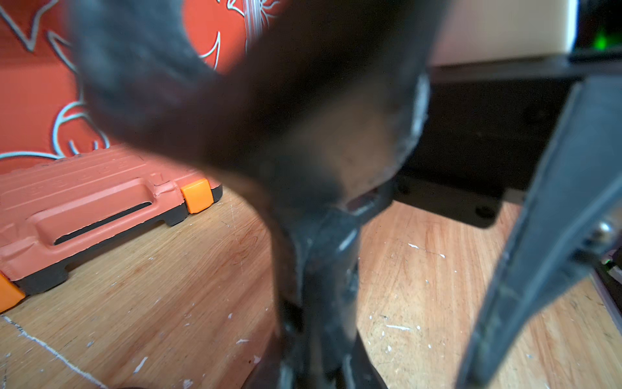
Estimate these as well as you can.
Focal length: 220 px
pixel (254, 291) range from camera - 22.5cm.
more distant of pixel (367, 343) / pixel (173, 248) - Pixel (173, 248).
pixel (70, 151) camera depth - 38.3cm.
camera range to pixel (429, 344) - 18.9cm.
